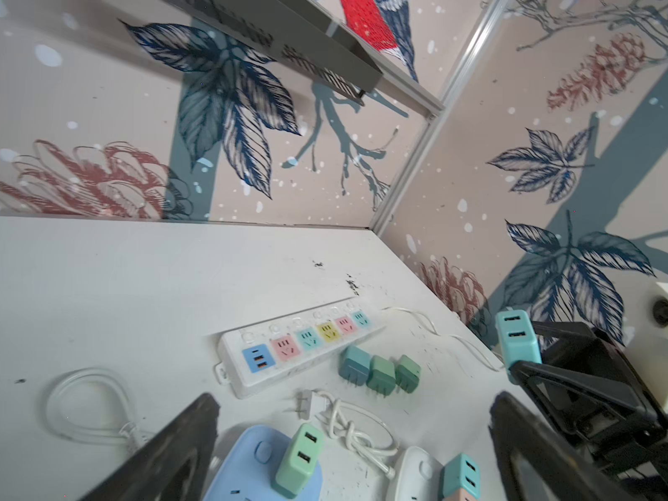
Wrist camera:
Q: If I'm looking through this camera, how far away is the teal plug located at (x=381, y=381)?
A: 44.0 cm
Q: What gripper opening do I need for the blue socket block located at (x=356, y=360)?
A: 4.8 cm
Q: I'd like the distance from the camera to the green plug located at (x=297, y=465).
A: 24.8 cm
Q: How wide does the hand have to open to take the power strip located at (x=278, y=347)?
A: 8.3 cm
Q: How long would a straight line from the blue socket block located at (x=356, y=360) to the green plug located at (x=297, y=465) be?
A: 20.2 cm
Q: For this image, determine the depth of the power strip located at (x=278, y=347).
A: 39.2 cm
